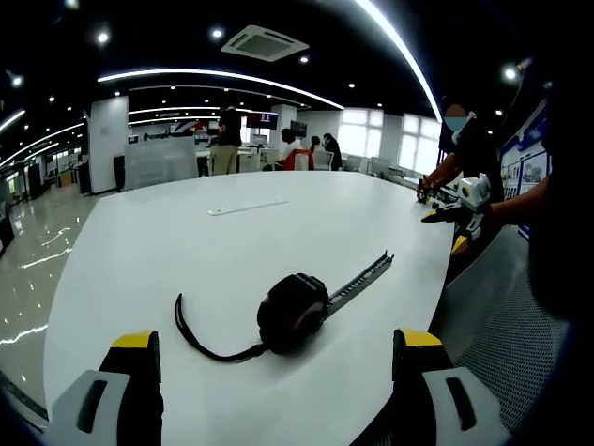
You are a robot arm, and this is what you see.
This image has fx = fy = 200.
Measured from the camera, the white power strip at (246, 207) is 632 mm away.
Along the camera's viewing axis, the surface at (413, 208) is 926 mm out.
Depth comparison of the surface at (224, 176) and the black tape measure at (293, 311): the farther is the surface at (224, 176).
Comparing the surface at (295, 276) with the surface at (361, 251), the nearer to the camera is the surface at (295, 276).
The camera sees the surface at (223, 188) at a depth of 834 mm.
The camera's distance to the surface at (414, 298) is greater than its distance to the surface at (317, 402) by 164 mm.
